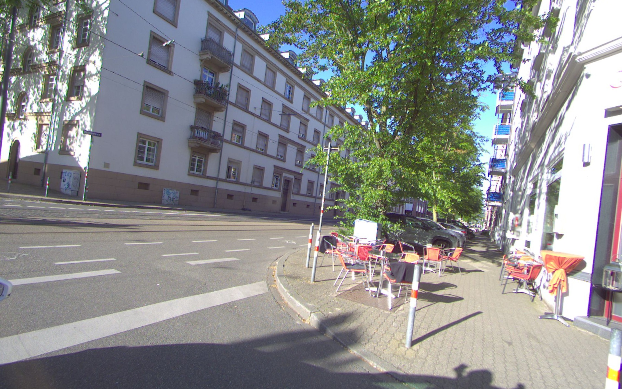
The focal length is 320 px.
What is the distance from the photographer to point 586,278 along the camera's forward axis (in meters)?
5.37

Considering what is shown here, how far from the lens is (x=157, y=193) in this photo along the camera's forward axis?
2197cm

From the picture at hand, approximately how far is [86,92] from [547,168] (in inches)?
889

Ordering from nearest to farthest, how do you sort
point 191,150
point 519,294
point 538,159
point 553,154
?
point 519,294, point 553,154, point 538,159, point 191,150

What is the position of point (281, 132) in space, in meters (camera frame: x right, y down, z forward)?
(-3.32, -7.24, 33.99)

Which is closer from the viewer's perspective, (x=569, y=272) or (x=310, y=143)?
(x=569, y=272)

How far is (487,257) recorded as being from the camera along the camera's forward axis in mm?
15200

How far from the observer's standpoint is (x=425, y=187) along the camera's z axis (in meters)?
9.47

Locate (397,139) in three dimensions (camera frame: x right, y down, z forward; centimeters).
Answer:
(277, -198, 1038)

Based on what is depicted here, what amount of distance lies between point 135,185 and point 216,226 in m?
9.61

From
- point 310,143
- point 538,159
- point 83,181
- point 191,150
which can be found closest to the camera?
point 538,159

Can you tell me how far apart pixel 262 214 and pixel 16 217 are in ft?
68.1

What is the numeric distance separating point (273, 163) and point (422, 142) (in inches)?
922

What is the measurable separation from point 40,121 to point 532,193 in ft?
91.1

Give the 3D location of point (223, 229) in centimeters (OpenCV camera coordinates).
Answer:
(-372, 107, 1338)

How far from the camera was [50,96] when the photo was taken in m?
21.5

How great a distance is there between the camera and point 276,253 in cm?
997

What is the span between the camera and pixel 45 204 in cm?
1407

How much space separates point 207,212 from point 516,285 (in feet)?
64.3

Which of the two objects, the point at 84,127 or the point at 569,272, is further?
the point at 84,127

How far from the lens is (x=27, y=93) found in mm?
22196

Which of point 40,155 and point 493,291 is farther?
point 40,155

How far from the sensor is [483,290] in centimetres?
717
